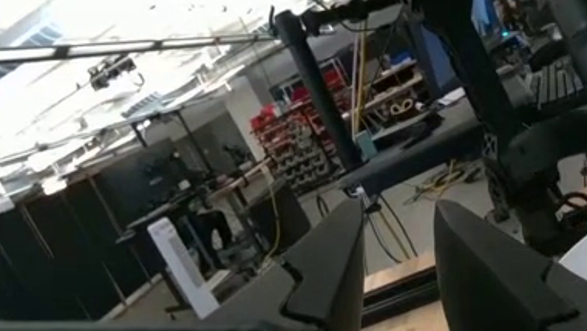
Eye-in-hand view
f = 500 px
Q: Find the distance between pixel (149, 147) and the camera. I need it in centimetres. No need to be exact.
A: 504 cm
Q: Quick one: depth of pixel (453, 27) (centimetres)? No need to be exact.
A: 58 cm
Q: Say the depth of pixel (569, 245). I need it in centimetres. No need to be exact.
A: 61 cm
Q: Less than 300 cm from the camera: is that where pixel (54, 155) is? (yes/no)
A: No
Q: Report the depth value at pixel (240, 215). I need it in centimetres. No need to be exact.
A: 441 cm
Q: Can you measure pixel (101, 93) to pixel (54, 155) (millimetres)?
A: 725 mm
